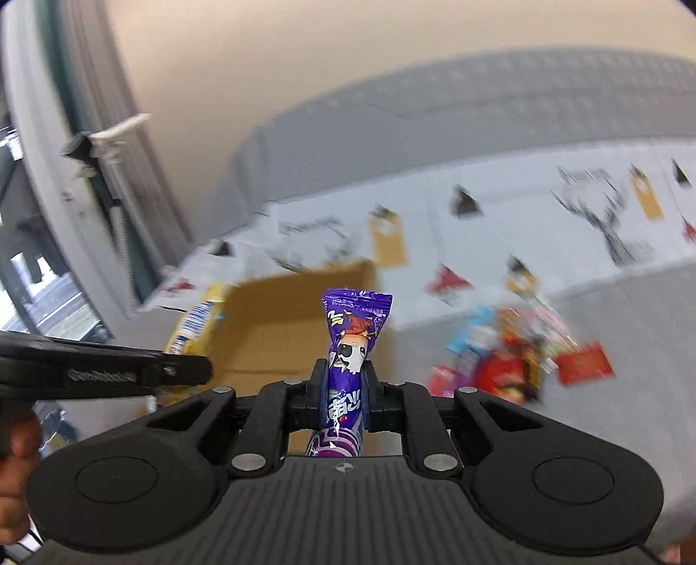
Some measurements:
Using depth, how far is pixel 194,277 from pixel 350,70?
Options: 12 inches | 6 inches | 25 inches
Answer: 25 inches
Using depth, how far is pixel 366,170 from pixel 425,196?
Options: 10 inches | 5 inches | 3 inches
Answer: 5 inches
Using depth, how far is pixel 488,368 from pixel 431,340? Round it.
Answer: 5 inches
Which is at a greater distance from the camera, pixel 350,70 or pixel 92,269?
Options: pixel 92,269 | pixel 350,70
Answer: pixel 92,269
Quick one: depth of pixel 425,196?
Options: 24 inches | 76 inches | 135 inches | 43 inches
Answer: 24 inches
Looking at this photo, what's the depth of pixel 488,368?
Options: 16 inches | 4 inches | 9 inches
Answer: 16 inches
Camera distance of pixel 366,170?
Options: 26 inches | 41 inches
Answer: 26 inches
What's farther from the viewpoint: pixel 194,277 or pixel 431,340?
Options: pixel 431,340 | pixel 194,277
Answer: pixel 194,277
